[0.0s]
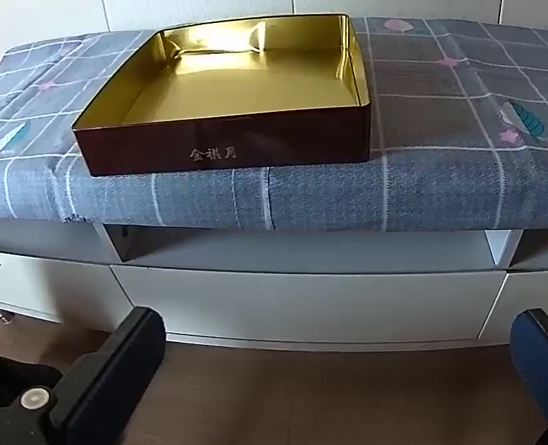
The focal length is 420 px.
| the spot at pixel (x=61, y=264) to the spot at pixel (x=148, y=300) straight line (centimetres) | 13.9 |
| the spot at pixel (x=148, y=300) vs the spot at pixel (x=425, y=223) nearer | spot at pixel (x=425, y=223) |
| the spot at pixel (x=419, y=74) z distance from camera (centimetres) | 46.8 |
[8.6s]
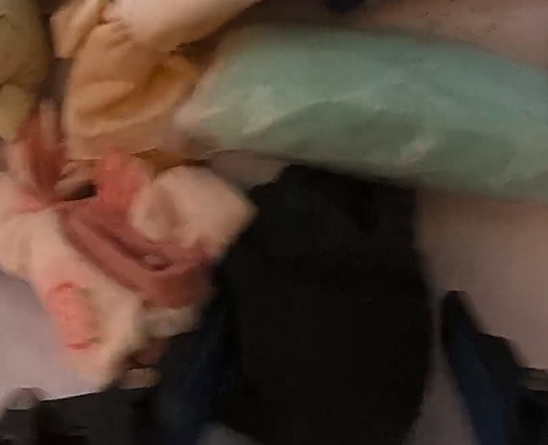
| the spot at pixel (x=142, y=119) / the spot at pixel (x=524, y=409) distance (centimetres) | 11.9 |
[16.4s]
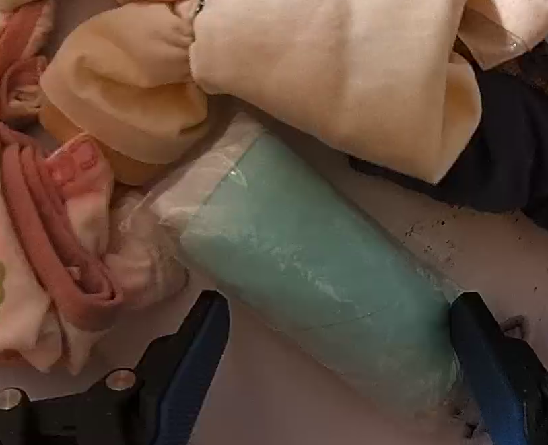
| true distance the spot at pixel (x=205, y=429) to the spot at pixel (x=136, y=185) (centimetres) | 13.5 |
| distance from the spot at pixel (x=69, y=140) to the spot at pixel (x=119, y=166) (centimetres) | 3.0 |
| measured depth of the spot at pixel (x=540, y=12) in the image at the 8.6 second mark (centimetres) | 10.9 |
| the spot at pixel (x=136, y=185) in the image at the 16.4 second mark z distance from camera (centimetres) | 19.3 |
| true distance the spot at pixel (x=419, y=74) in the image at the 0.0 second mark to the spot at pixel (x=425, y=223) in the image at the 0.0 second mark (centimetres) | 22.2 |
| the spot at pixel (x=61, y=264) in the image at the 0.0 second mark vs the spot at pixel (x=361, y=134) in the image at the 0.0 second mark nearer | spot at pixel (x=361, y=134) in the image at the 0.0 second mark |
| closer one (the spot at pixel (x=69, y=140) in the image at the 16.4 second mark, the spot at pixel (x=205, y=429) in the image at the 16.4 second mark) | spot at pixel (x=69, y=140) in the image at the 16.4 second mark |
